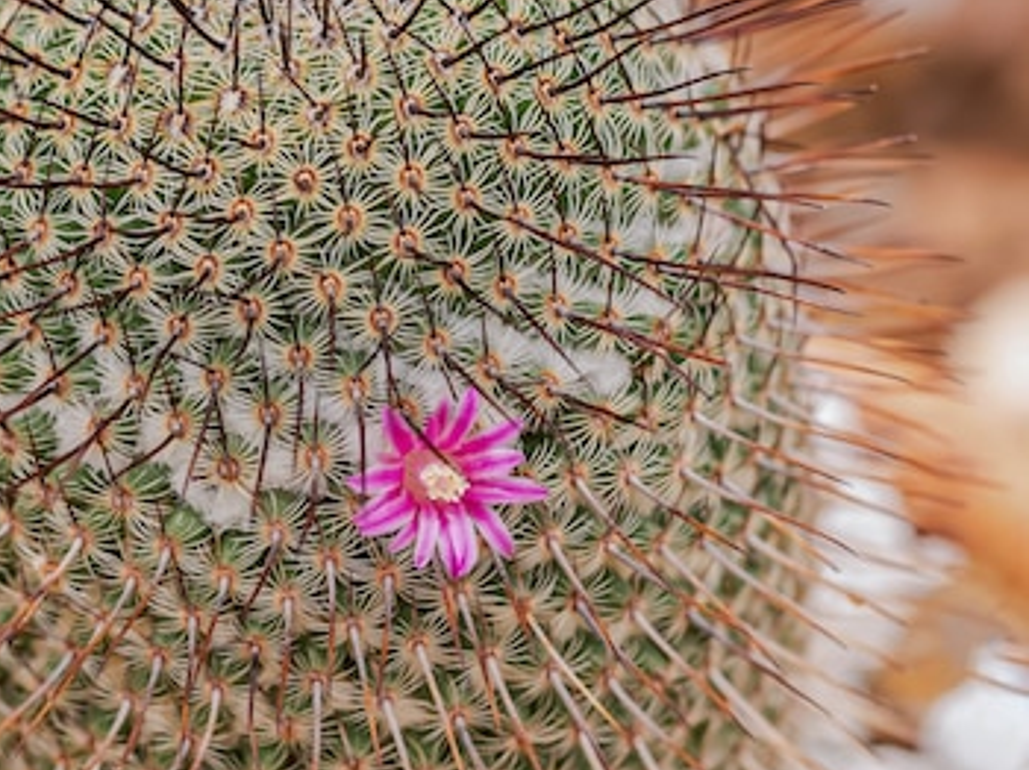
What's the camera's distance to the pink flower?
Somewhere near 10.2 inches.

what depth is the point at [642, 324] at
10.5 inches from the camera.

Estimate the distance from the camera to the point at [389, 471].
Depth: 10.2 inches.

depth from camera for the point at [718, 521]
10.9 inches or so.

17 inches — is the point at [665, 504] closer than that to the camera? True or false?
True

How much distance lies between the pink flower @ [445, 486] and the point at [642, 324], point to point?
The distance is about 0.8 inches.

